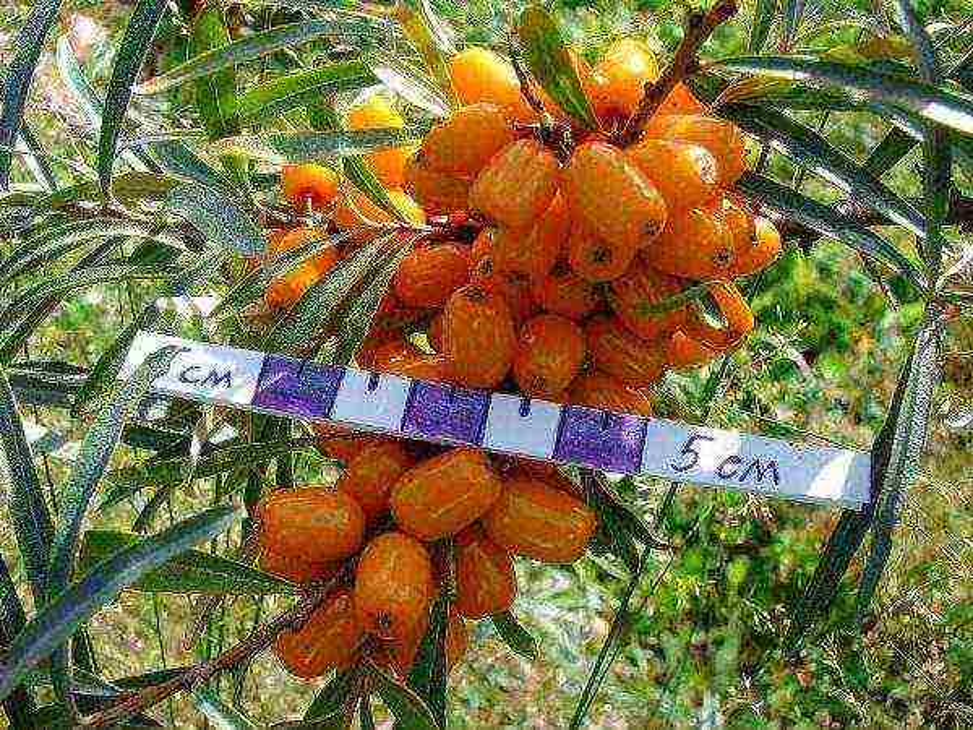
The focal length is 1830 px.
- Check whether the distance from the camera to the dense berry bunch @ (506, 331) exceeds 10 cm. (Y/N)
- Y.
- how far away is the measuring tape @ (508, 422) from the orange berry @ (540, 523)
- 1.4 cm.
- Quick one: depth of the measuring tape @ (508, 422)?
- 23.3 cm.
- In this image, is the orange berry @ (540, 523) over 10 cm away from the camera? (Y/N)
- Y.
- What's the distance to the narrow green leaf @ (904, 451) from the camera position?
- 22.8 cm.
- So how far away from us is the point at (459, 274) in this picture?
- 24.0 cm.
- What distance is the point at (294, 502) from the camera at?
- 22.8 cm.
- the depth at the point at (748, 448)?
- 24.5 cm.
